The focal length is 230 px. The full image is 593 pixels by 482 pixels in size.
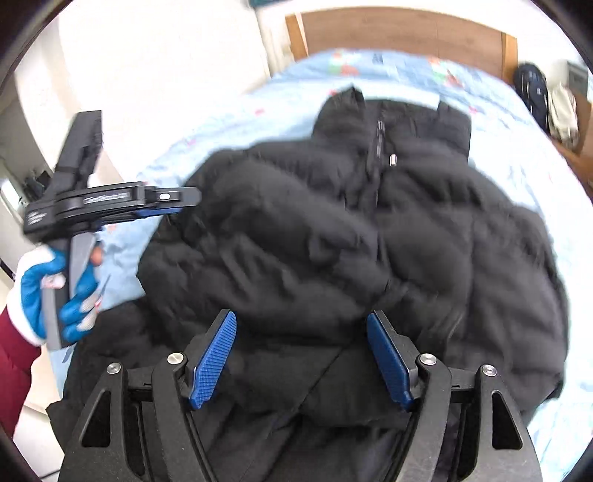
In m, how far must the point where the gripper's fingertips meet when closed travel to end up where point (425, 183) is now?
0.216

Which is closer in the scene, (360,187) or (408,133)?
(360,187)

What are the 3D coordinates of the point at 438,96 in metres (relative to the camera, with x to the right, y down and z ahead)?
(0.530, -0.607, 0.612)

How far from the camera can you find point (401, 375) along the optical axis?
0.067m

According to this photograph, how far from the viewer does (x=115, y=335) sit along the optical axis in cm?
18.0

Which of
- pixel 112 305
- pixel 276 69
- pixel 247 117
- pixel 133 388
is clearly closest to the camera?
pixel 133 388

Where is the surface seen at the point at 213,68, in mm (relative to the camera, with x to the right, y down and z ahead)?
(-526, -1109, 960)

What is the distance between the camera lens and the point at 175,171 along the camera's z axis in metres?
0.520

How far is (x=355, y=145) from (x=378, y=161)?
5.4 centimetres

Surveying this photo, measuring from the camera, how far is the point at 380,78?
0.801 metres

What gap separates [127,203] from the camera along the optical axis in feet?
0.419

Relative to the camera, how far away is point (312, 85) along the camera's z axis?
0.829 metres

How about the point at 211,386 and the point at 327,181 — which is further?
the point at 327,181

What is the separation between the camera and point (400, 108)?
0.348 m

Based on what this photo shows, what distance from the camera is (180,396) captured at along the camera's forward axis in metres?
0.054

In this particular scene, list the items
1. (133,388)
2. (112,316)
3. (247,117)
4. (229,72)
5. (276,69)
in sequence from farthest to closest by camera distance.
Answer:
(276,69), (229,72), (247,117), (112,316), (133,388)

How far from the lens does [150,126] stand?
792 millimetres

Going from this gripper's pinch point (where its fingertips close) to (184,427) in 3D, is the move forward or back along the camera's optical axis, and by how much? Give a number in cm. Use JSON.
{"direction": "back", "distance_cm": 8.7}

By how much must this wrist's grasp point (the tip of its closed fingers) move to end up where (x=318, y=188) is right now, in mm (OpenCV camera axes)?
(20, -117, 150)

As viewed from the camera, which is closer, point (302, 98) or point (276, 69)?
point (302, 98)

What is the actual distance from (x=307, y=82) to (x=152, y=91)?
762 mm

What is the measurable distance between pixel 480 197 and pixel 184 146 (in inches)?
31.93

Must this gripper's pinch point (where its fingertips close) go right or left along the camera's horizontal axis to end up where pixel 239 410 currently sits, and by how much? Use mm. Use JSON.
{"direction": "left", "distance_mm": 45}

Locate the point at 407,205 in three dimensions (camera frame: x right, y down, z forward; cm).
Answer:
(11.9, -5.3, 23.5)

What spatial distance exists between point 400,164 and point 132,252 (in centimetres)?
48.2

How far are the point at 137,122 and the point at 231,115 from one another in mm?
500

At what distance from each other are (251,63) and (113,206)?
5.762ft
